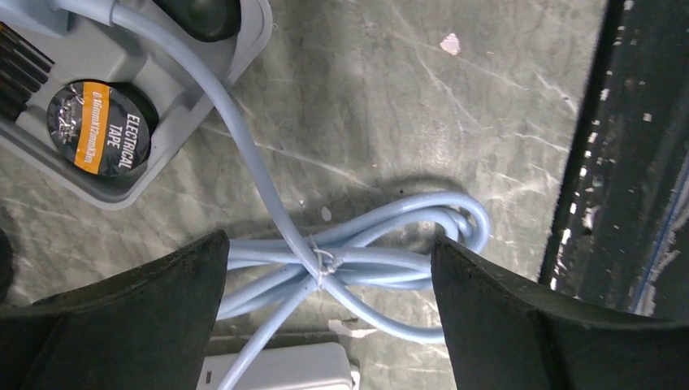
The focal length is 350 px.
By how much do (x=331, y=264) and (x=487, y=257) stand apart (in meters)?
0.105

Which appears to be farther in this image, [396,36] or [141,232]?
[141,232]

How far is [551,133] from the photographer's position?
18.7cm

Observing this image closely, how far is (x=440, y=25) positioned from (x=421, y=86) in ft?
0.094

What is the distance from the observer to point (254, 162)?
0.480 ft

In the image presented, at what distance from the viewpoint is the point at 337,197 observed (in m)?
0.193

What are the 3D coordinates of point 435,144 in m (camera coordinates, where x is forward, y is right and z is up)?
(0.185, 0.048, 0.028)

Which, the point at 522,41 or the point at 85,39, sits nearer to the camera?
the point at 85,39

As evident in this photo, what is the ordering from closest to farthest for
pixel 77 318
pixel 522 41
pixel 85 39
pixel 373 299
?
pixel 77 318
pixel 85 39
pixel 522 41
pixel 373 299

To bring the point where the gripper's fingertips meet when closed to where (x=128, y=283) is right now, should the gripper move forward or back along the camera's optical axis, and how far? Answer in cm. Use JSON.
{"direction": "back", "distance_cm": 6.2}

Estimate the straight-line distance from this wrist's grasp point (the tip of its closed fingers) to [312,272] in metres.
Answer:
0.025

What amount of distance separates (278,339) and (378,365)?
0.236 feet

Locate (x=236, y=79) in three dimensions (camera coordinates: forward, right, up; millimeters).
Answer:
(167, -51, 56)

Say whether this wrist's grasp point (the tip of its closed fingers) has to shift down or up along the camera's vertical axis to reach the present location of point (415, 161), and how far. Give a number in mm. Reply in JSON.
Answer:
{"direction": "up", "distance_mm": 37}

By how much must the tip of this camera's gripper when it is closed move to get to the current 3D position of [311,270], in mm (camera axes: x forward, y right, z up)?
(14, -9, -16)

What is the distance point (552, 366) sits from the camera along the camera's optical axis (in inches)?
2.43

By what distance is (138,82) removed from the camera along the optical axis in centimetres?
16.4

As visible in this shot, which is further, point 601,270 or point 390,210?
point 601,270

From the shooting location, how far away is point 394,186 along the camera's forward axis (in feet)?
0.632

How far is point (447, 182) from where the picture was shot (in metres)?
0.194

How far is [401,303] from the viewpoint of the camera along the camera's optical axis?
0.730ft

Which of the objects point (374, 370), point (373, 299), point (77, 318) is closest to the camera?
point (77, 318)

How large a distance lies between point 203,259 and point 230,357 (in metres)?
0.121

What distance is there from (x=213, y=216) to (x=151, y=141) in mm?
50

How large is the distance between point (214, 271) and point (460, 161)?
0.135 m

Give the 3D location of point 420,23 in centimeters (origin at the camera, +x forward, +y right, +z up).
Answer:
(16.3, 3.6, 8.1)

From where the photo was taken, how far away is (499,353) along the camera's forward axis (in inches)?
3.25
